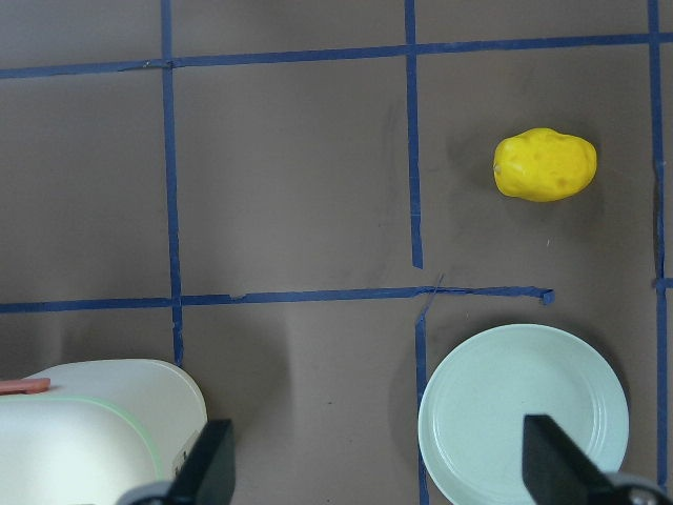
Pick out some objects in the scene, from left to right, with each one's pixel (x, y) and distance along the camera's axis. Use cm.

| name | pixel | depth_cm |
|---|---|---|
| white plate | [473, 407] | 48.3 |
| yellow lemon | [535, 164] | 42.4 |

